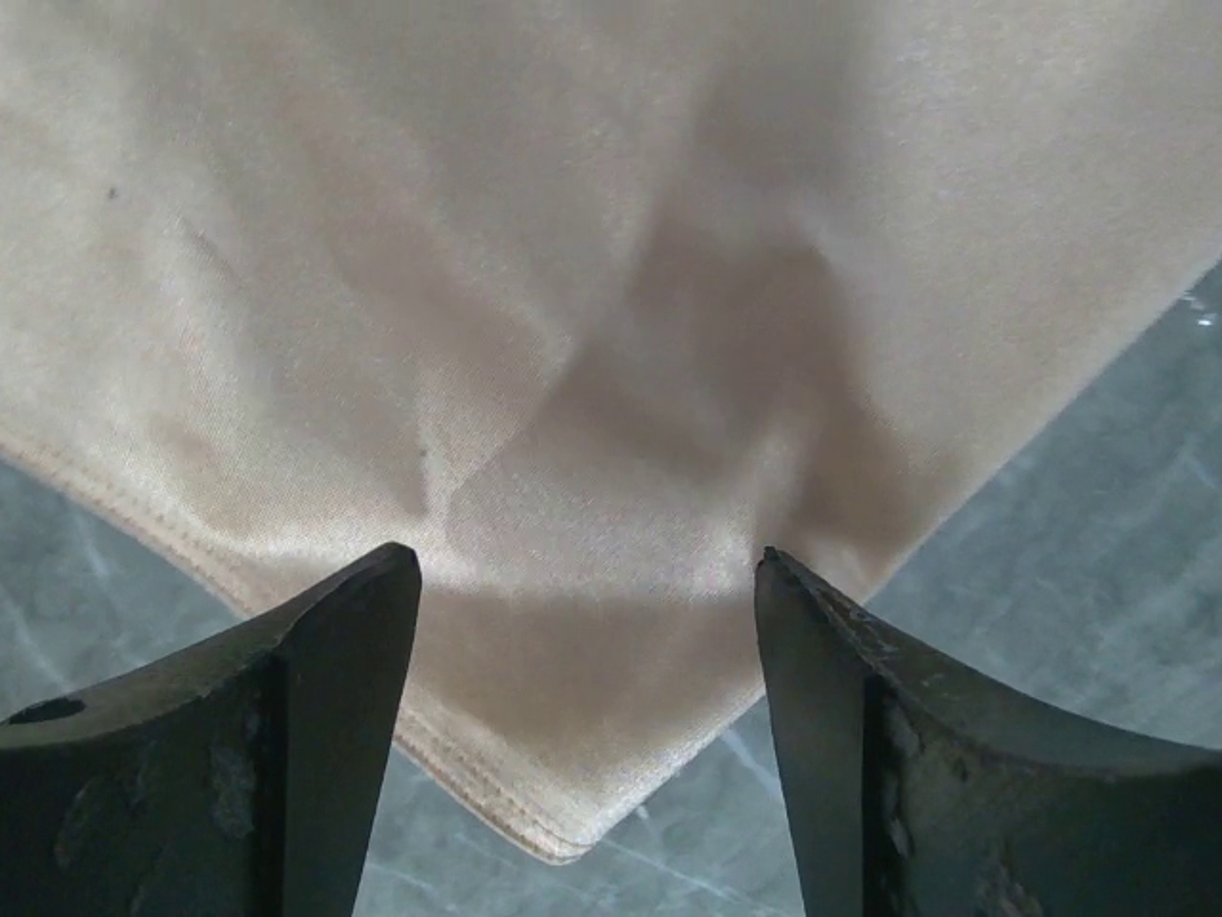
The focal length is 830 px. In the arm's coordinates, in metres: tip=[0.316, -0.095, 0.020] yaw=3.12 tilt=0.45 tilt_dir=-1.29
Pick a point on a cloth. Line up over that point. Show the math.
Cloth: pixel (598, 291)
Where the gripper would land: (591, 536)
Offset right in the picture ≈ 0.001 m
Offset up in the picture ≈ 0.047 m
Picture right, in the arm's axes = (cos(yaw), sin(yaw)) = (cos(3.12), sin(3.12)) = (-1.000, 0.022)
Picture up, in the arm's axes = (-sin(yaw), cos(yaw)) = (-0.022, -1.000)
Move = offset right × picture right + offset up × picture up = 0.001 × (-1.000, 0.022) + 0.047 × (-0.022, -1.000) = (-0.002, -0.047) m
Target = tip + move = (0.316, -0.095) + (-0.002, -0.047) = (0.314, -0.142) m
Length of the move = √((-0.002)² + (-0.047)²) = 0.047 m
Lined up already (within 0.02 m)? 0.047 ≥ 0.02, so no
